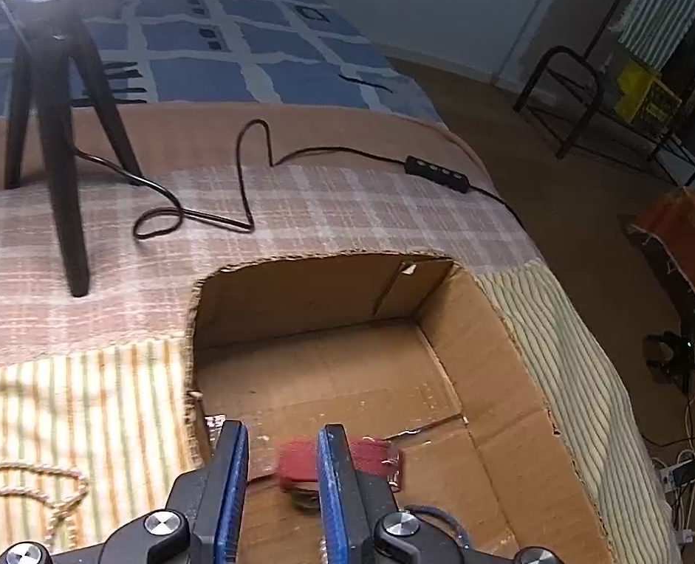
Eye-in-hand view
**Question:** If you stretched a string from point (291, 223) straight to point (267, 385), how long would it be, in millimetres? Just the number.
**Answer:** 141

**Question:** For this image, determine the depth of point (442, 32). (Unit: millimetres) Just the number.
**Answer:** 1650

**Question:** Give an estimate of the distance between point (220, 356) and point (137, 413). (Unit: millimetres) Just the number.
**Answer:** 55

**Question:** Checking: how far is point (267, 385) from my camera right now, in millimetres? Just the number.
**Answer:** 239

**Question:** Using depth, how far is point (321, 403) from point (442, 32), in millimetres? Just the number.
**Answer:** 1833

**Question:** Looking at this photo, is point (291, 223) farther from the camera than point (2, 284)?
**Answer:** Yes

